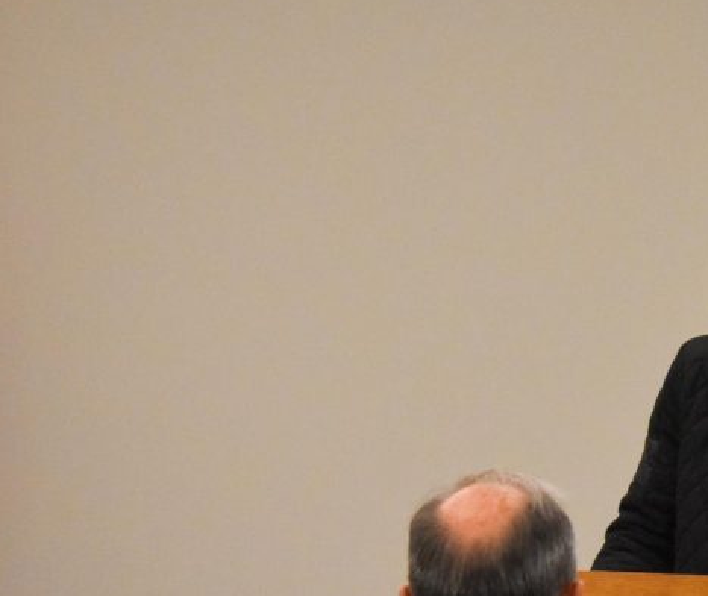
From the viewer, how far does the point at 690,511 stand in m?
7.46

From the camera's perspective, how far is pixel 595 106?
11033mm

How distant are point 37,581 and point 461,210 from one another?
1.41 metres

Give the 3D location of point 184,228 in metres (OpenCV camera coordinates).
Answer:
(-0.42, -0.17, 11.27)

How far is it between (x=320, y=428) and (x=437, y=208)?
61cm

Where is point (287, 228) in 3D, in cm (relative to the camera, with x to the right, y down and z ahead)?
(-17, -17, 1122)

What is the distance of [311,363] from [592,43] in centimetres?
105

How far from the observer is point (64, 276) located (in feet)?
37.2

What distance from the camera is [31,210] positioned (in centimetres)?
1137

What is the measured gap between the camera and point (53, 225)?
11357 millimetres

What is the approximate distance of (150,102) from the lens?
11.3 metres

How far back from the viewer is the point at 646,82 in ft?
36.1

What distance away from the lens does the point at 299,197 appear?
36.8ft

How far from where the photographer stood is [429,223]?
1112 centimetres

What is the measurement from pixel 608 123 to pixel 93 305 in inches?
54.5

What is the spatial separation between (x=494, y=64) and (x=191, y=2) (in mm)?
817

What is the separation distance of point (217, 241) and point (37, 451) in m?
0.69

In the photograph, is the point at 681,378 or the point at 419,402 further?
the point at 419,402

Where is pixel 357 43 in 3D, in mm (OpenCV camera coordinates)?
(8, -637, 11266)
